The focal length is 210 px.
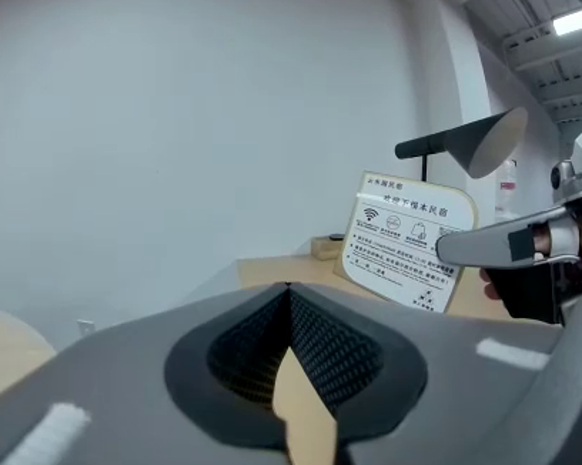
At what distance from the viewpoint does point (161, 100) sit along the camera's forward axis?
0.713 m

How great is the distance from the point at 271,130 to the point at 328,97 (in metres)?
0.370

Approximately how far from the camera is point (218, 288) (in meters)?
0.982

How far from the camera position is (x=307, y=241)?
108.4 centimetres

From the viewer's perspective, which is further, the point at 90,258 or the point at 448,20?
the point at 448,20

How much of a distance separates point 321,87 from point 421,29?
3.782 feet

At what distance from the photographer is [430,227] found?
0.553 feet

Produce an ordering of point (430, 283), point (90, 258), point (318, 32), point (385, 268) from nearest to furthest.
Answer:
1. point (430, 283)
2. point (385, 268)
3. point (90, 258)
4. point (318, 32)

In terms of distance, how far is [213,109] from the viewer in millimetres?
796

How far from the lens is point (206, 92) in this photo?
2.514ft

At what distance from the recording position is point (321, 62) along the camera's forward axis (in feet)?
2.956

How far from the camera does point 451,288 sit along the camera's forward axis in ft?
0.517

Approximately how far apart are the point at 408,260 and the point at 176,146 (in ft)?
3.025

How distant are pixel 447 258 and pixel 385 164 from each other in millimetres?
1175

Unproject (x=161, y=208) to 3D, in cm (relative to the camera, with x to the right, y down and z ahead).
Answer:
(-54.4, -8.1, 82.5)

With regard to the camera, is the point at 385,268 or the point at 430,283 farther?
the point at 385,268

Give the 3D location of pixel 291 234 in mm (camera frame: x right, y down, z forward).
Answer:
(4, 11, 1048)

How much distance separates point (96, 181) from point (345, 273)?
1024 mm

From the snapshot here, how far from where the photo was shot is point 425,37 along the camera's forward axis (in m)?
1.042

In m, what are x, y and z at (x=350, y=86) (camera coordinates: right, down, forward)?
(0.339, -0.786, 0.985)

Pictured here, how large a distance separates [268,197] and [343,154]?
454 millimetres

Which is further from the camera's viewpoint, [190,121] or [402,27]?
[402,27]

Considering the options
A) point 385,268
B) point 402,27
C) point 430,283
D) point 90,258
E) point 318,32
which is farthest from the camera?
point 402,27
